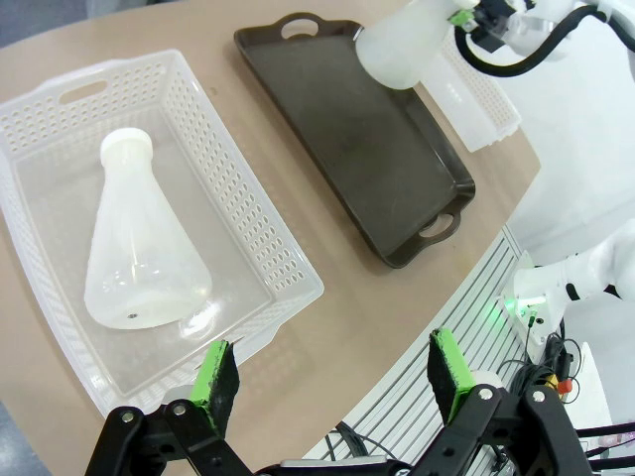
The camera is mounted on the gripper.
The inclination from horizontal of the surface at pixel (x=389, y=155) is 1°.
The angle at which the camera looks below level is 55°.
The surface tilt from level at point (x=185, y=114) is 87°.
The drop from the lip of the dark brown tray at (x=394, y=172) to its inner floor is 23 millimetres.
